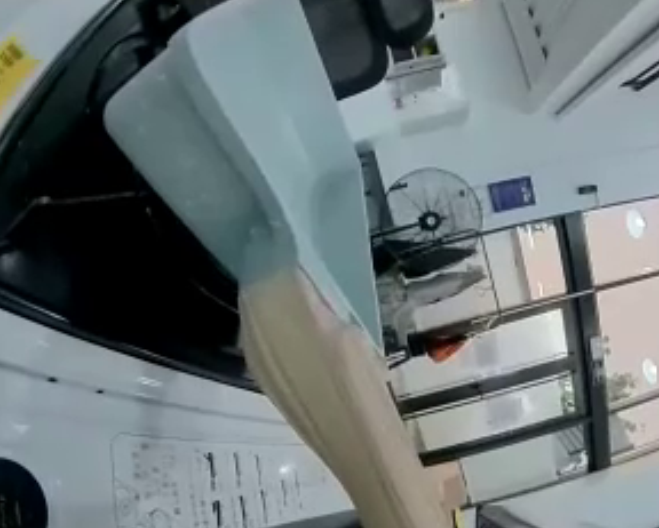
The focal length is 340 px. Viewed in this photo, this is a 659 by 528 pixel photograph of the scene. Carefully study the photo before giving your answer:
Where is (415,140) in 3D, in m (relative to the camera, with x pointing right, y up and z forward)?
(0.796, 1.250, 3.376)

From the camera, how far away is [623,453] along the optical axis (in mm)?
3115

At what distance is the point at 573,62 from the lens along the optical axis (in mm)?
2093

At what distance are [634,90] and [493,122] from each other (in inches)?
70.94

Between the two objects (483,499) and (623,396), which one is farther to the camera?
(483,499)

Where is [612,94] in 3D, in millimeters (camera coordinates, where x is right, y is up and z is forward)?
(2871, 2051, 2884)

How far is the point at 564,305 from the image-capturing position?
3313 mm

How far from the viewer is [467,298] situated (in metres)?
3.562

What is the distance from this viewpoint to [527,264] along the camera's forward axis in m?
3.414

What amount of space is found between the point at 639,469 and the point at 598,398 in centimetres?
136.9

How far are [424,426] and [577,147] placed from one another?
371.0 centimetres

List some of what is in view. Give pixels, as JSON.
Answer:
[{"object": "handle", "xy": [367, 478]}, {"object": "pan", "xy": [243, 94]}]

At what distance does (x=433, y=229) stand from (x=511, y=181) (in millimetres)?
1272

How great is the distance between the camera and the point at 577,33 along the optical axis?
1926 mm

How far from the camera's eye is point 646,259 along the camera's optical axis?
3.029 metres

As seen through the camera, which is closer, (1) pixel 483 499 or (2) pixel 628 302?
(2) pixel 628 302

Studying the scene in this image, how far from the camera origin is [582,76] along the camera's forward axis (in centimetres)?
221.2
